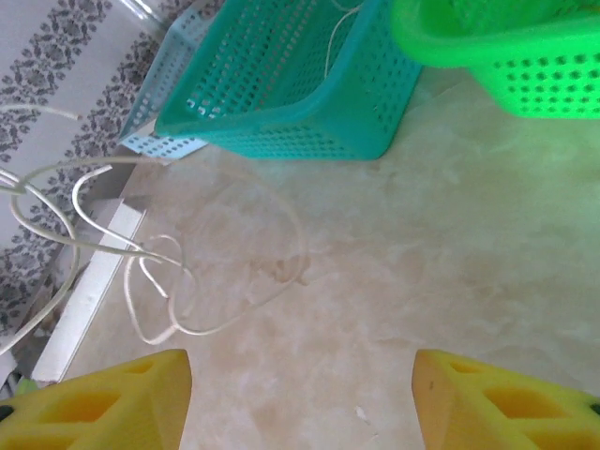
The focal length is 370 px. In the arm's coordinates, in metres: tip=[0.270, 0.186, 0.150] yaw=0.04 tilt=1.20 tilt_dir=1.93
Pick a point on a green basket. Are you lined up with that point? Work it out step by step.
Green basket: pixel (532, 52)
Going straight down, the gripper lands at: (477, 428)
Error right in the picture ≈ 0.085 m
Error up in the picture ≈ 0.117 m
Picture right, in the arm's axes = (cos(yaw), sin(yaw)) = (cos(0.04), sin(0.04)) = (0.999, 0.040)
Picture up, in the arm's axes = (-sin(yaw), cos(yaw)) = (-0.040, 0.999)
Move = error right × picture right + error up × picture up = 0.085 × (0.999, 0.040) + 0.117 × (-0.040, 0.999) = (0.080, 0.120) m
Target = tip + move = (0.270, 0.186) + (0.080, 0.120) = (0.350, 0.306) m
Distance to move = √(0.080² + 0.120²) = 0.144 m
Lined up (within 0.02 m)? 0.144 ≥ 0.02, so no
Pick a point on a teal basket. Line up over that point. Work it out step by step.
Teal basket: pixel (253, 94)
Going straight down, the gripper lands at: (477, 428)
Error right in the picture ≈ -0.145 m
Error up in the picture ≈ 0.362 m
Picture right, in the arm's axes = (cos(yaw), sin(yaw)) = (cos(0.04), sin(0.04)) = (0.999, 0.040)
Picture up, in the arm's axes = (-sin(yaw), cos(yaw)) = (-0.040, 0.999)
Move = error right × picture right + error up × picture up = -0.145 × (0.999, 0.040) + 0.362 × (-0.040, 0.999) = (-0.159, 0.356) m
Target = tip + move = (0.270, 0.186) + (-0.159, 0.356) = (0.111, 0.542) m
Distance to move = √((-0.159)² + 0.356²) = 0.390 m
Lined up to begin with (within 0.02 m)? 0.390 ≥ 0.02, so no
